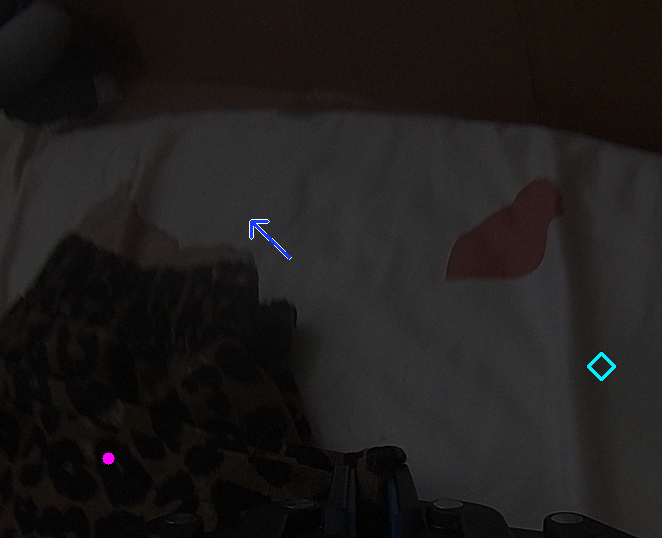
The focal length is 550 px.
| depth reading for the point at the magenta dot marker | 193 mm |
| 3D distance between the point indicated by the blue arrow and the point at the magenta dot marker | 175 mm |
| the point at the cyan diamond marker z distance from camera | 198 mm |
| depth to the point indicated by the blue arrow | 332 mm |
